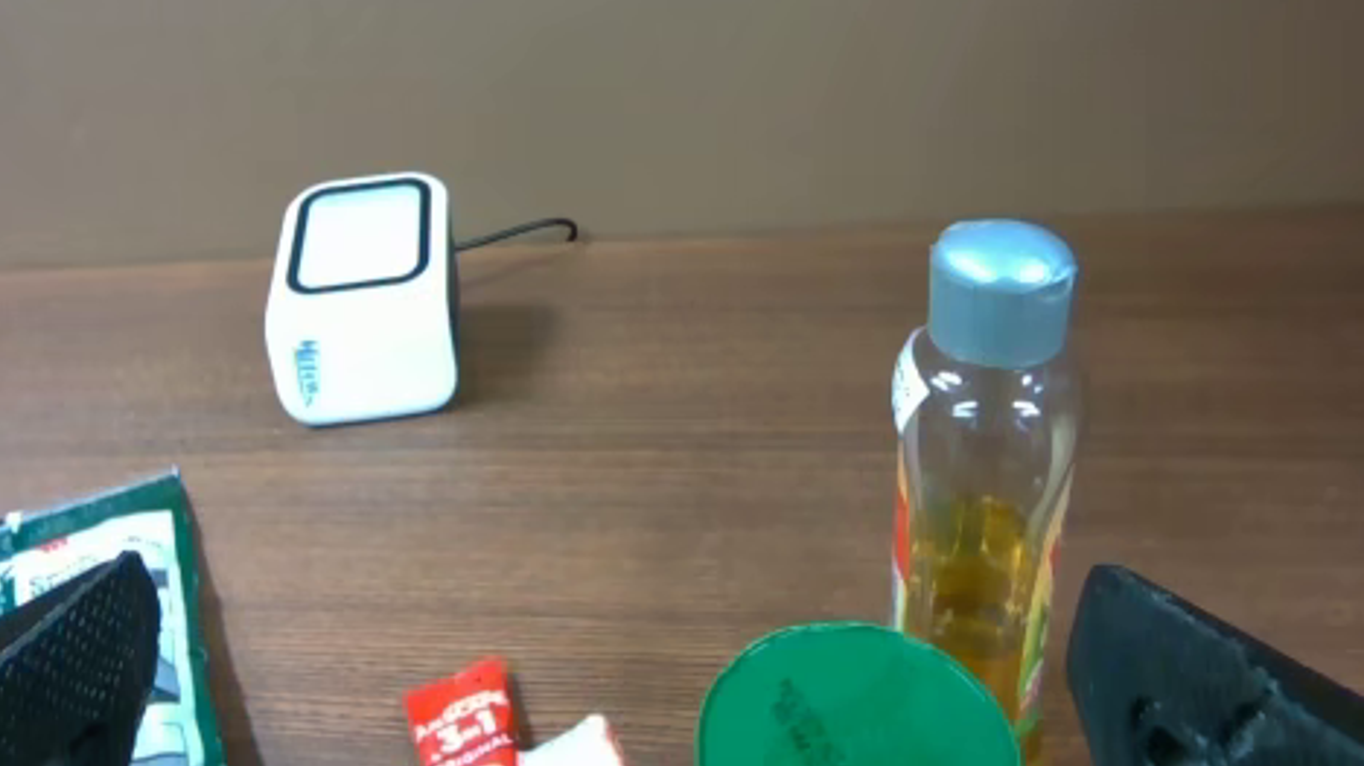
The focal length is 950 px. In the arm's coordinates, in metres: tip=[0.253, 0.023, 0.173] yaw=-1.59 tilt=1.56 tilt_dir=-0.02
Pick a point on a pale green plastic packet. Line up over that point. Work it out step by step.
Pale green plastic packet: at (4, 560)
Spot straight below the gripper: below the picture
Error right in the picture ≈ -0.272 m
Error up in the picture ≈ 0.223 m
Picture right, in the arm's axes = (cos(yaw), sin(yaw)) = (cos(-1.59), sin(-1.59)) = (-0.019, -1.000)
Picture up, in the arm's axes = (-sin(yaw), cos(yaw)) = (1.000, -0.019)
Move = error right × picture right + error up × picture up = -0.272 × (-0.019, -1.000) + 0.223 × (1.000, -0.019) = (0.228, 0.268) m
Goal = tip + move = (0.253, 0.023) + (0.228, 0.268) = (0.481, 0.291) m
Length of the move = √(0.228² + 0.268²) = 0.352 m
Lined up before moving (within 0.02 m)? 0.352 ≥ 0.02, so no
